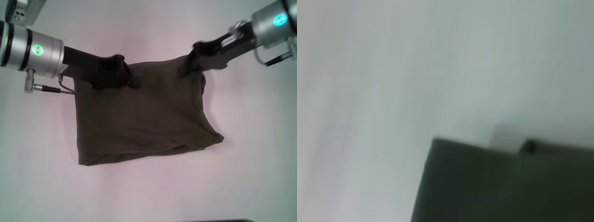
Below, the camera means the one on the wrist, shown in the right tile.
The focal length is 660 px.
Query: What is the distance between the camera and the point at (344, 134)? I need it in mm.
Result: Estimated at 546 mm.
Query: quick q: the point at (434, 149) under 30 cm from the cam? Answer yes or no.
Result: no
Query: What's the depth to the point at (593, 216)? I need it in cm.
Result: I'd say 30.6 cm.
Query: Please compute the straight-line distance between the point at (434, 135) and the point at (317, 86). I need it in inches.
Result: approx 7.2 in
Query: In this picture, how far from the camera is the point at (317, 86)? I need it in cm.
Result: Roughly 59.9 cm from the viewpoint.
